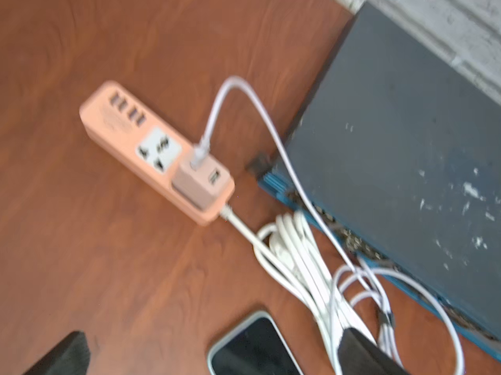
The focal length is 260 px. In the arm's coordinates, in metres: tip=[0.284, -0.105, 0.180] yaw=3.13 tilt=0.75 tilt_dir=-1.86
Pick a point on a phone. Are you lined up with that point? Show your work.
Phone: pixel (257, 374)
Going straight down, the gripper lands at: (173, 288)
Gap right in the image ≈ 0.083 m
Gap up in the image ≈ -0.076 m
Image right, in the arm's axes = (cos(yaw), sin(yaw)) = (cos(3.13), sin(3.13)) = (-1.000, 0.012)
Image up, in the arm's axes = (-sin(yaw), cos(yaw)) = (-0.012, -1.000)
Move = gap right × image right + gap up × image up = 0.083 × (-1.000, 0.012) + (-0.076) × (-0.012, -1.000) = (-0.082, 0.077) m
Goal = tip + move = (0.284, -0.105) + (-0.082, 0.077) = (0.202, -0.028) m
Length of the move = √((-0.082)² + 0.077²) = 0.112 m
Lined up (within 0.02 m)? 0.112 ≥ 0.02, so no
